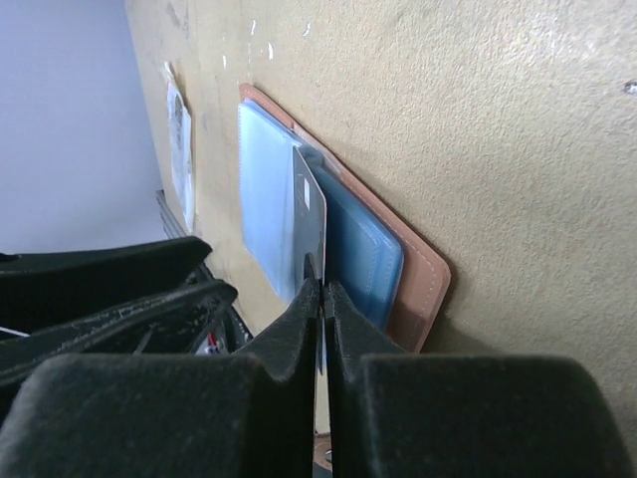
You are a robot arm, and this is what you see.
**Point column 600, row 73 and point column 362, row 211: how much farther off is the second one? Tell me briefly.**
by 6.4cm

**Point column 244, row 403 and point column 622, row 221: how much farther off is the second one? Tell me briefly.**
by 4.0cm

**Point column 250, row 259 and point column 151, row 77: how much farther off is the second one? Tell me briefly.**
by 17.8cm

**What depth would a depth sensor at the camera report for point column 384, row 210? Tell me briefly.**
Point column 384, row 210 sits about 13.1cm away.

